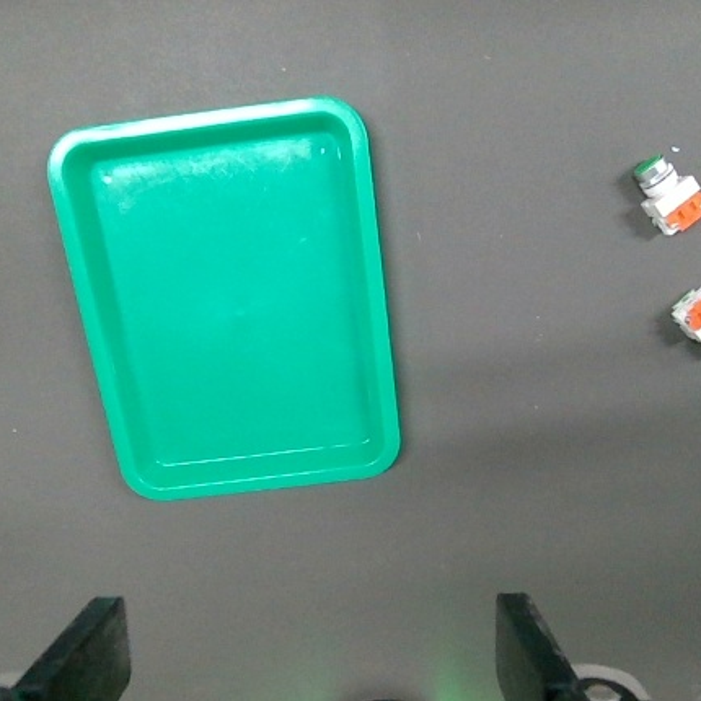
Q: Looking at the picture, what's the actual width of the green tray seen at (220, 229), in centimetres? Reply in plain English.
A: The real-world width of the green tray seen at (220, 229) is close to 26.2 centimetres.
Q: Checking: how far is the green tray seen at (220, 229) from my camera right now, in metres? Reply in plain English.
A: The range from the camera to the green tray seen at (220, 229) is 0.554 metres.
